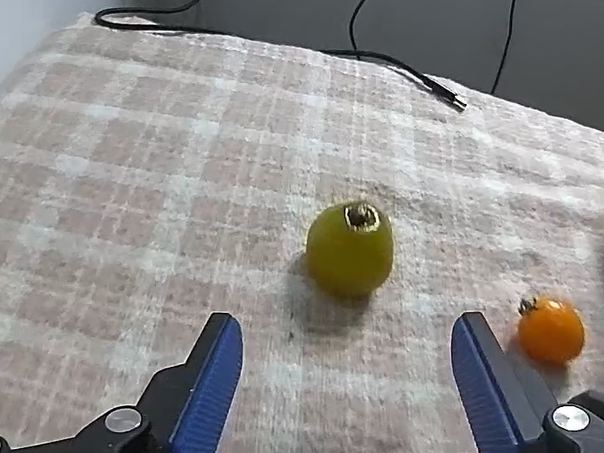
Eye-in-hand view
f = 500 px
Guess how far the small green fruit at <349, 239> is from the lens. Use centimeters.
The camera is 16.8cm from the small green fruit at <349, 239>.
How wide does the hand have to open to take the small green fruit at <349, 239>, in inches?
My estimate is 1.2in.
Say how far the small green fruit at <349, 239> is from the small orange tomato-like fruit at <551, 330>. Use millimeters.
I get 86mm.
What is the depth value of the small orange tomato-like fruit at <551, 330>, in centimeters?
Close to 17.4cm.
